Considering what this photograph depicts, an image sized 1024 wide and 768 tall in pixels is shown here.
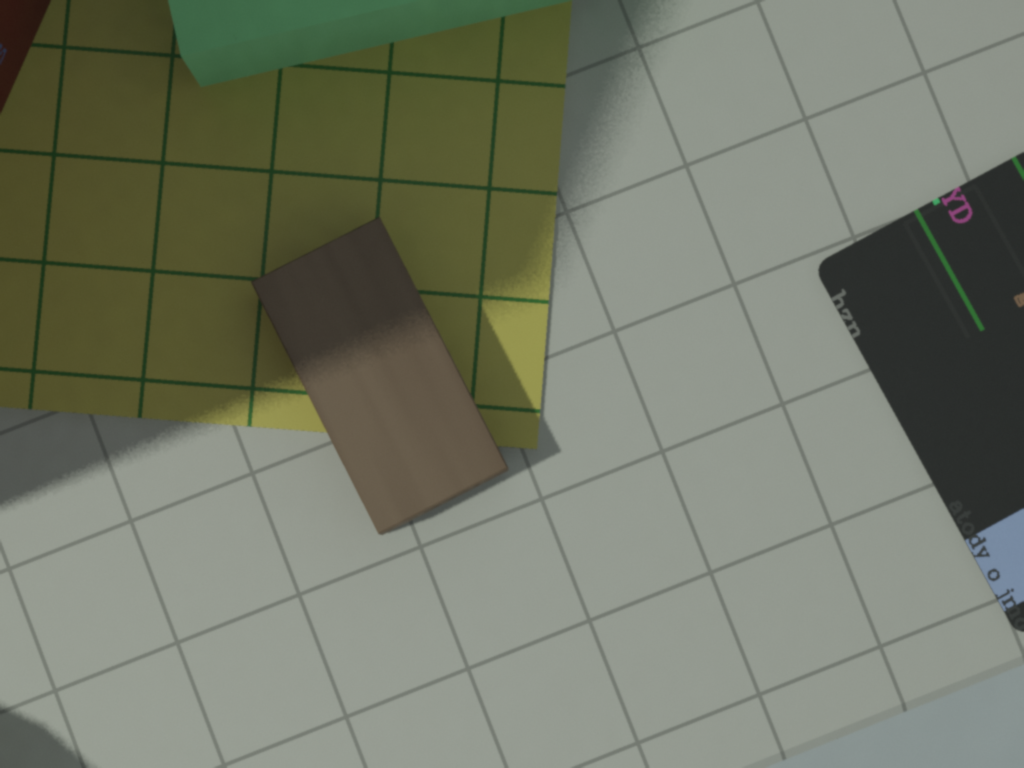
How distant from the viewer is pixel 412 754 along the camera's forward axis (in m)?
0.476

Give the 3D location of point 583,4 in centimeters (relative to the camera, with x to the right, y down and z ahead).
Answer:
(1.5, -7.8, 48.8)

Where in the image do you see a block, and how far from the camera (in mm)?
(379, 376), 466 mm

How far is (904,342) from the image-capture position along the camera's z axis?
1.581 ft

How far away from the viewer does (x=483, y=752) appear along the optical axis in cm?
47.6

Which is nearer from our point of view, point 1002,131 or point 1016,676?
point 1002,131

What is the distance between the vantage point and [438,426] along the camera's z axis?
1.528 feet

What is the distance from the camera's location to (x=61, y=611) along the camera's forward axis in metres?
0.478

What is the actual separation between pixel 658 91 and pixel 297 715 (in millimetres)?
147

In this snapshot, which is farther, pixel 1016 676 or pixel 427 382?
pixel 1016 676

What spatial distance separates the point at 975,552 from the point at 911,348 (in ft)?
0.142

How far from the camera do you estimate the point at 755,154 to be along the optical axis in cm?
48.6

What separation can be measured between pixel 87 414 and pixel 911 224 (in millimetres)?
172

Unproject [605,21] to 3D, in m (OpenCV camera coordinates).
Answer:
(0.019, -0.075, 0.488)

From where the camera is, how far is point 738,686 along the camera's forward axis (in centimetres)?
47.7

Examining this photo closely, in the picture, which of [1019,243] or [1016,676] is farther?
[1016,676]

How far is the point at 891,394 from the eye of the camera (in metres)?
0.481

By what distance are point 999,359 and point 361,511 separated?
133 millimetres
